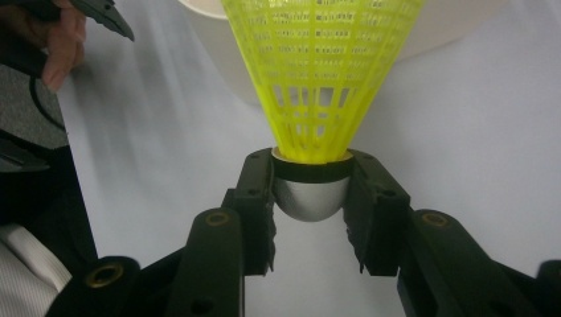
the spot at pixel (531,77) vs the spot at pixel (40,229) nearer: the spot at pixel (531,77)
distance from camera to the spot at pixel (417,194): 25.9cm
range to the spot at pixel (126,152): 26.8cm
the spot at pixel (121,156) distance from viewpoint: 26.7cm
